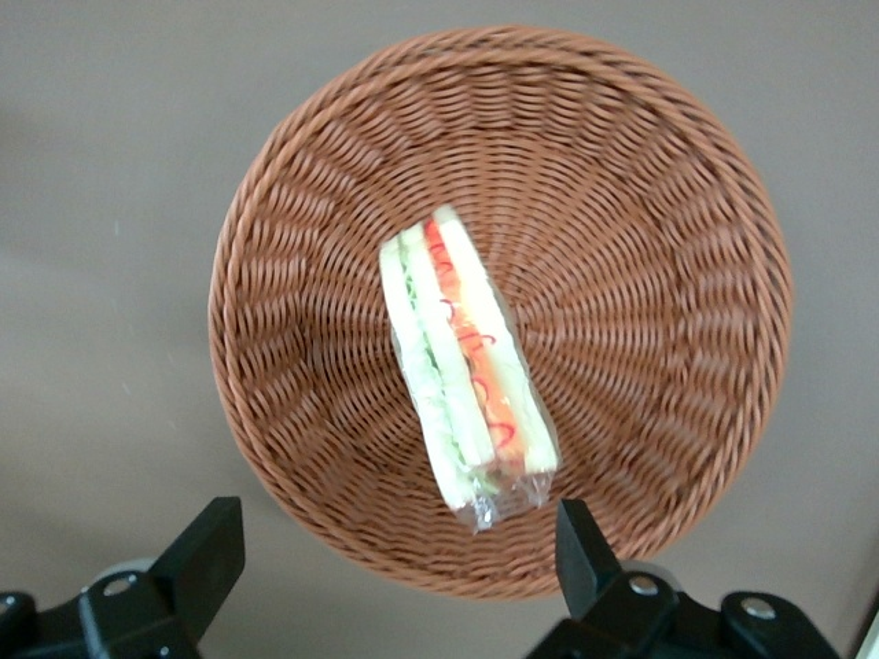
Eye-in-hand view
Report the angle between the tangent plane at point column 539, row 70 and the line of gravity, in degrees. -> About 25°
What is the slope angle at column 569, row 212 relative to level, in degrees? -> About 2°
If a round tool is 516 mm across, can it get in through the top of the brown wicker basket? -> Nope
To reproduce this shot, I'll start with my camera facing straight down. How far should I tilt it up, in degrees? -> About 8°
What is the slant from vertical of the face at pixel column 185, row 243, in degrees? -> About 90°
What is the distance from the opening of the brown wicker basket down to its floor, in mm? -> About 48 mm
